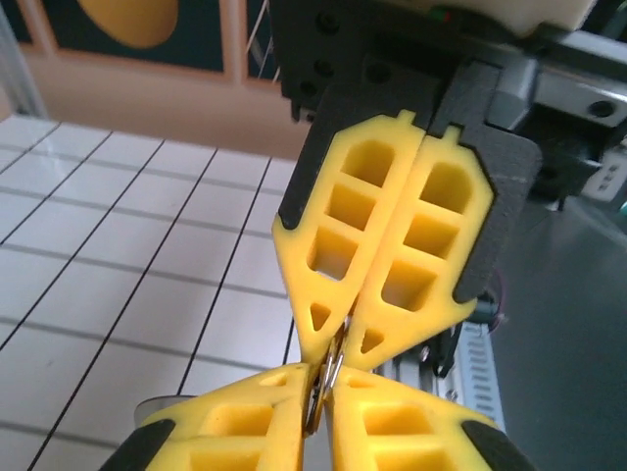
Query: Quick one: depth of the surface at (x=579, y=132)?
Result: 11.2 cm
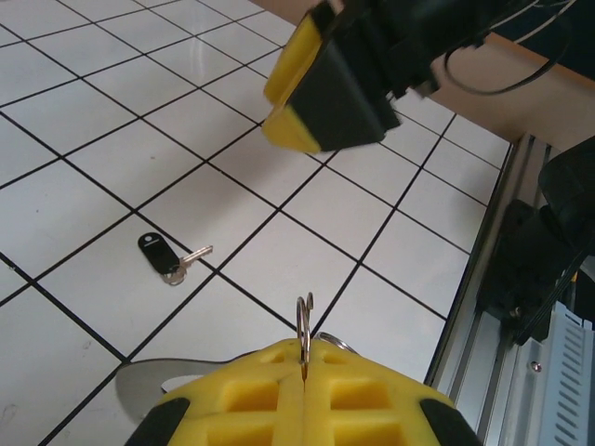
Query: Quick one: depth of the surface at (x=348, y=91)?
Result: 18.5 cm
